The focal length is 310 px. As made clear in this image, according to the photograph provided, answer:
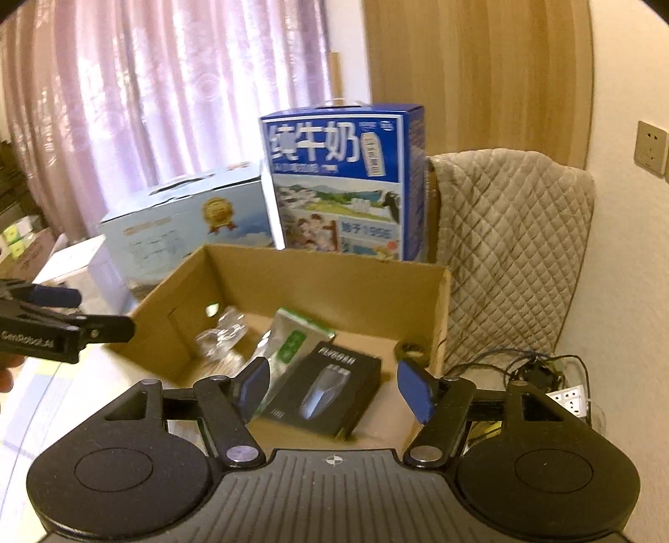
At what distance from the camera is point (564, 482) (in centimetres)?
3.9

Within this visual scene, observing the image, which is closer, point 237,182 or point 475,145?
point 237,182

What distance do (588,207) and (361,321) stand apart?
1.848 feet

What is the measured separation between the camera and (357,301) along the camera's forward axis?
1.262 feet

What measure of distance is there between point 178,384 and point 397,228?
14.45 inches

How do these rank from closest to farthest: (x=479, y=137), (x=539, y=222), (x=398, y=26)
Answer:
(x=398, y=26)
(x=479, y=137)
(x=539, y=222)

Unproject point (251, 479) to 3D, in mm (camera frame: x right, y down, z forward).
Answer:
(-15, 35, 49)

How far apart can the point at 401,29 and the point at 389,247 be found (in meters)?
0.356

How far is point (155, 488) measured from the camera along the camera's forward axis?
0.134 ft

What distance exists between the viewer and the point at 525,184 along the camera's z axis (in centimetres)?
47.4

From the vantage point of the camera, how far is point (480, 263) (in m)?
0.532

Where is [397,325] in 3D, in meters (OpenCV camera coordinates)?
(0.079, 0.045, 0.389)

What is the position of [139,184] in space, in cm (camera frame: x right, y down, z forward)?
(-93.7, -50.4, 123.0)

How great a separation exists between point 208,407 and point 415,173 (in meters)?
0.383

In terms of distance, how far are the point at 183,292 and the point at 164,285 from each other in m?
0.034

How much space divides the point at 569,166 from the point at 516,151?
183mm

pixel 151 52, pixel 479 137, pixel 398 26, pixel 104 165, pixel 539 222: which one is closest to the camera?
pixel 398 26

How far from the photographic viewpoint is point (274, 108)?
3.637 feet

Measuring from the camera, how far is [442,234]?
0.506m

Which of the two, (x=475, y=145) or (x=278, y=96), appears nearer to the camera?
(x=475, y=145)

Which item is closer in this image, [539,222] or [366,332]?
[366,332]

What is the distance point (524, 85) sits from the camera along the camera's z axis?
398 millimetres

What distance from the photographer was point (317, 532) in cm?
3.7
